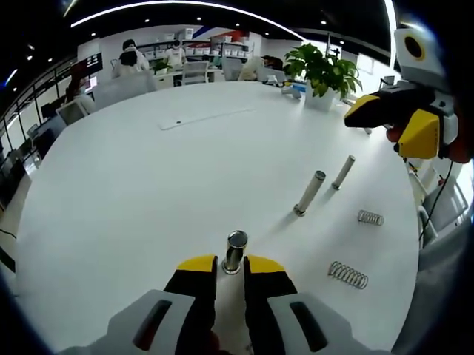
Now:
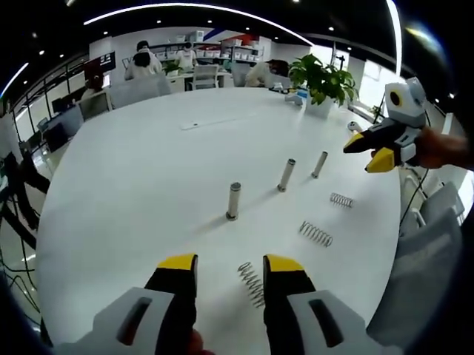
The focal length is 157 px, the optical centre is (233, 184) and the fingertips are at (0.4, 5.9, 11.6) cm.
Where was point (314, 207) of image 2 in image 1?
[341, 233]
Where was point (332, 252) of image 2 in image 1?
[366, 295]
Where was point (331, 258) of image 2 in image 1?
[363, 301]
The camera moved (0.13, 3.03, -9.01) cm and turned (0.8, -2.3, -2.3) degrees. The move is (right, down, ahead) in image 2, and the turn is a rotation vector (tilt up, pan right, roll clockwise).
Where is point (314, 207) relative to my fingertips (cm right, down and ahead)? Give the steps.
In image 1: (341, 233)
Lens distortion: too large to triangulate
Estimated depth ≈ 23.4 cm
Right of the camera ≈ 13.6 cm
Down from the camera ≈ 3.9 cm
From the fingertips = (right, down, depth) - fingertips = (13.6, 3.9, 23.4) - (0.4, 5.9, 11.6) = (13.2, -2.0, 11.8) cm
Is that point where the fingertips would close? no
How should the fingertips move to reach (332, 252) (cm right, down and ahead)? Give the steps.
In image 1: (366, 295)
Lens distortion: too large to triangulate
Estimated depth ≈ 17.4 cm
Right of the camera ≈ 14.1 cm
Down from the camera ≈ 9.7 cm
From the fingertips = (right, down, depth) - fingertips = (14.1, 9.7, 17.4) - (0.4, 5.9, 11.6) = (13.7, 3.8, 5.8) cm
Is that point where the fingertips would close? no
